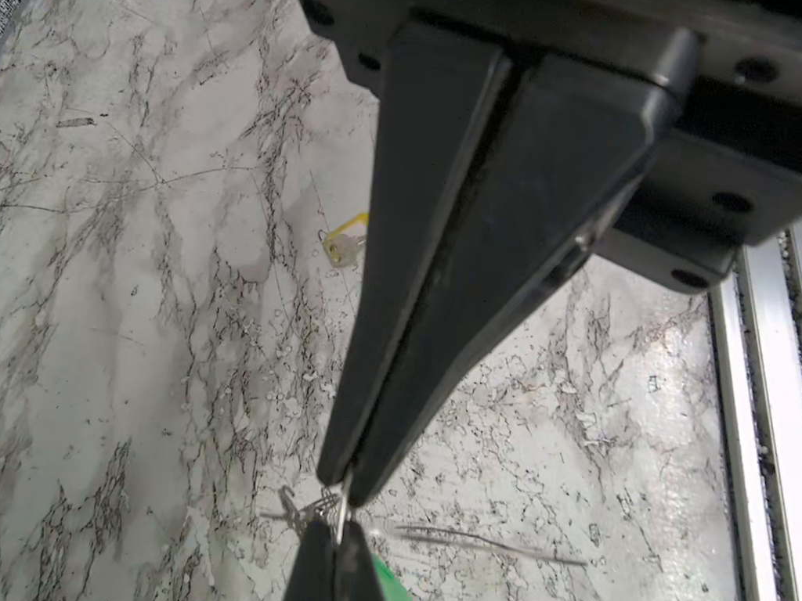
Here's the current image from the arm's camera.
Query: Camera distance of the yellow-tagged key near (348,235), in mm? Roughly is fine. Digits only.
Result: 419
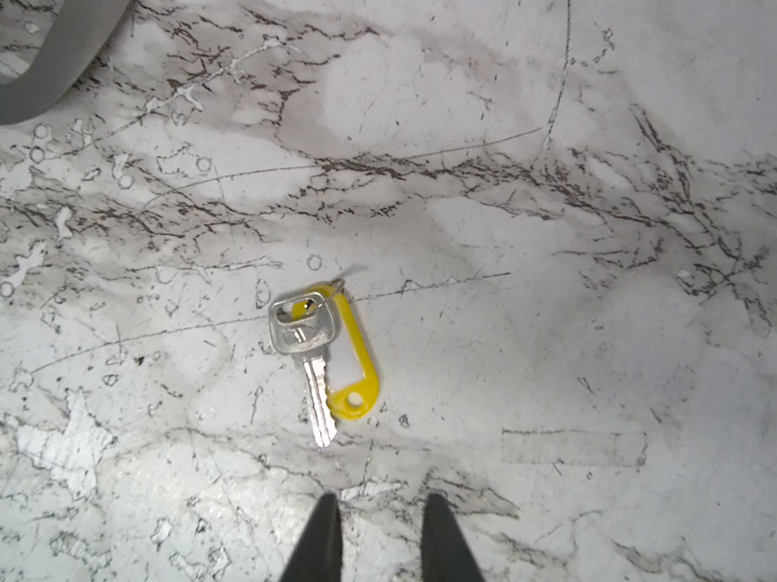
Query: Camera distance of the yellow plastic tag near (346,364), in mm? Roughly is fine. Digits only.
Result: 177
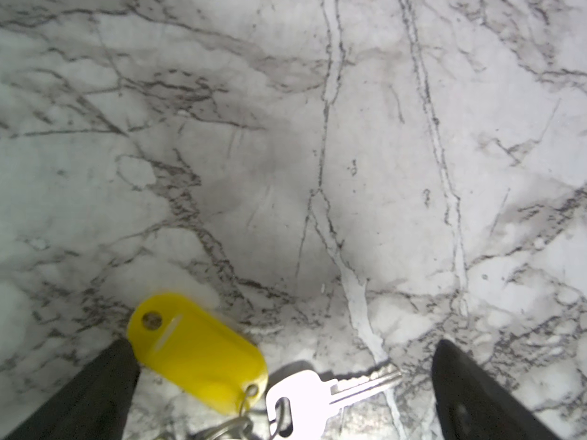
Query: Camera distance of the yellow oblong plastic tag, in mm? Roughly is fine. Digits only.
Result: 98
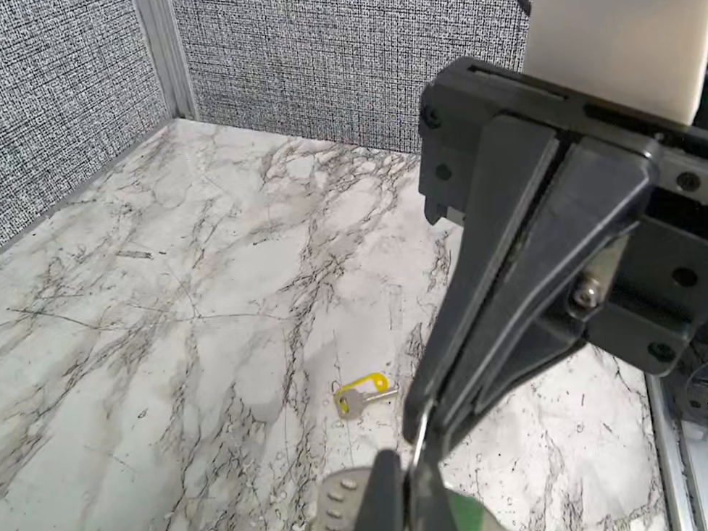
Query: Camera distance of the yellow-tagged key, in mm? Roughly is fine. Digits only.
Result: 425
